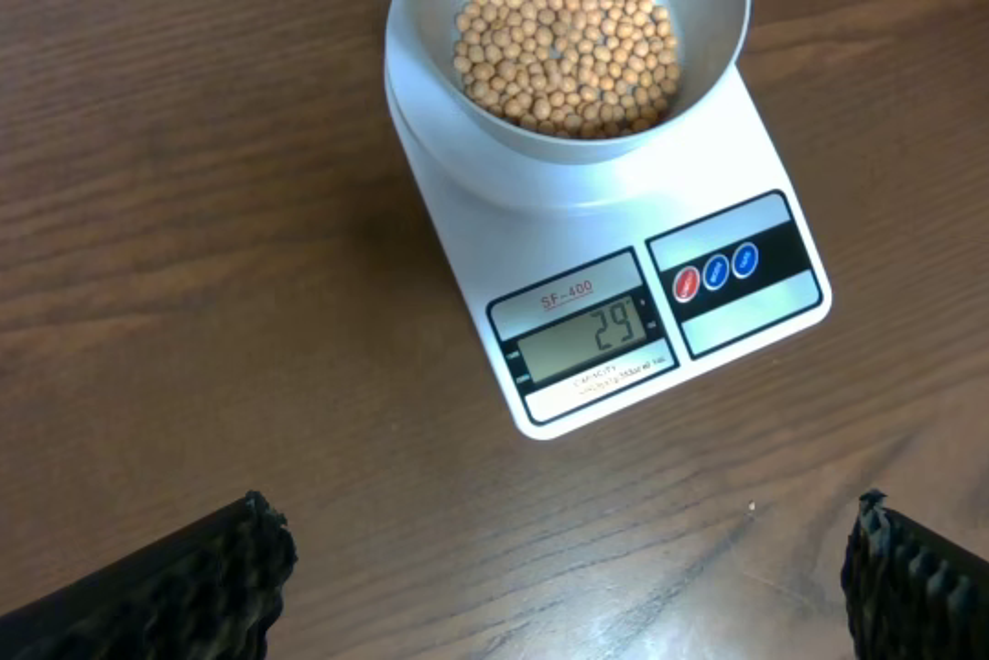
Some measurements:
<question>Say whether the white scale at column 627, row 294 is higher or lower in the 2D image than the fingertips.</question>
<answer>The white scale at column 627, row 294 is higher in the 2D image.</answer>
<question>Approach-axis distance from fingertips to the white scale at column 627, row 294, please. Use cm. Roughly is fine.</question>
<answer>16 cm.</answer>
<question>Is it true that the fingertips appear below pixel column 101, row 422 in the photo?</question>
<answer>Yes.</answer>
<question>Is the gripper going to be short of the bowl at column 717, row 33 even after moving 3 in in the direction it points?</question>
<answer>Yes</answer>
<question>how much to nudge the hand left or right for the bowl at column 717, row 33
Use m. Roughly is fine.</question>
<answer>It comes to 0.05 m right.</answer>
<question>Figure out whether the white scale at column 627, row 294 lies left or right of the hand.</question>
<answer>Right, judging by the image.</answer>
